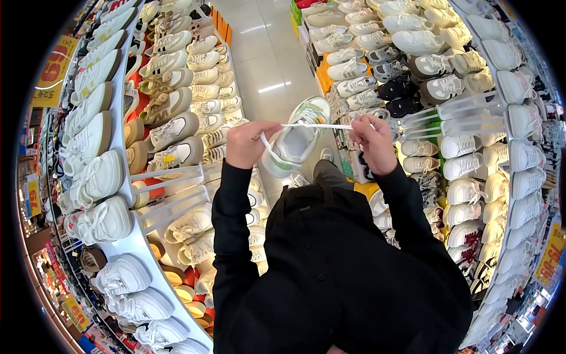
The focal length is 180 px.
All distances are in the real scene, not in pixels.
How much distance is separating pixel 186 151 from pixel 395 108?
939 millimetres

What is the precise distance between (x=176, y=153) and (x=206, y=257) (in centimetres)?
36.0

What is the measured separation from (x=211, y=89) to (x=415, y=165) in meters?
1.132

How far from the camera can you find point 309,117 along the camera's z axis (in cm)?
35.0

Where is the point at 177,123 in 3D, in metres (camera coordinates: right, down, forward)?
(-0.382, -0.215, 0.479)

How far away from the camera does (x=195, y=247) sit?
1.715 feet

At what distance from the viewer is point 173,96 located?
1.501ft

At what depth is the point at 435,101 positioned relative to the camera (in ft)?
1.548

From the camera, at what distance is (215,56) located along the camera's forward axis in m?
0.734

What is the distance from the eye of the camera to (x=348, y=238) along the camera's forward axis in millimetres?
312

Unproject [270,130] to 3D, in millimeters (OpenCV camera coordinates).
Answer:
(-45, -107, 320)

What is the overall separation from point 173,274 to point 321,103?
727 millimetres

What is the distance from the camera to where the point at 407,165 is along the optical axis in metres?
0.833

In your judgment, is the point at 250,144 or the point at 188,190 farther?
the point at 188,190

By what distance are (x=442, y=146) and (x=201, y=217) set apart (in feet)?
2.927

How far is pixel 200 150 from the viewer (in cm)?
53.0

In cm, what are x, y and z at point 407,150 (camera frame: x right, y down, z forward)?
(59.5, -20.3, 81.3)

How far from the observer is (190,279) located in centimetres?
57.3

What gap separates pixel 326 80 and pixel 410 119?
0.605 metres
